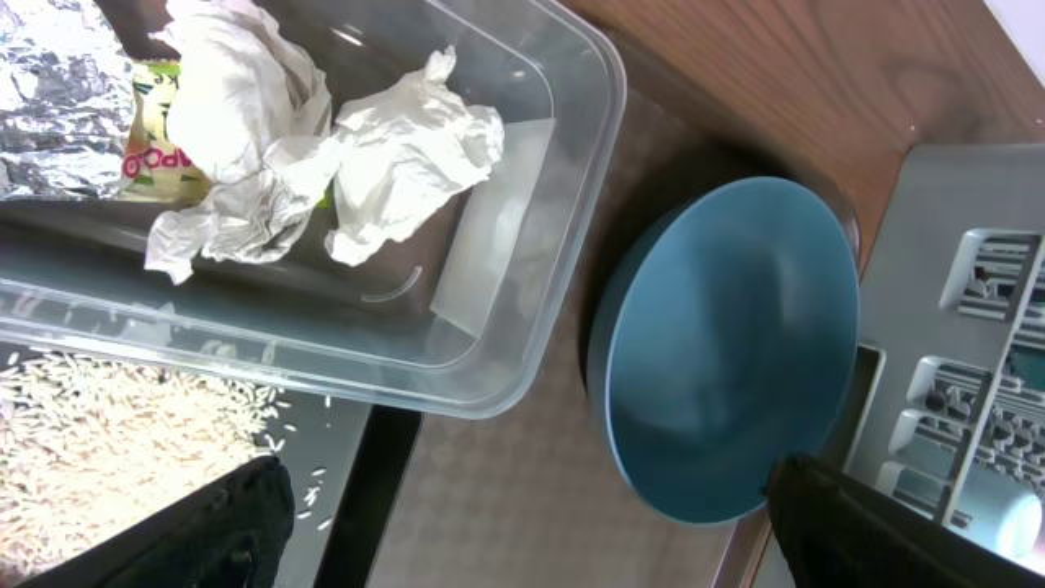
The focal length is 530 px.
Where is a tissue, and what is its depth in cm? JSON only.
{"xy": [422, 141], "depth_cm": 18.4}
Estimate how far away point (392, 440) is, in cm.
25.9
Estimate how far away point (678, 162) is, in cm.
31.5
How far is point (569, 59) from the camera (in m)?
0.180
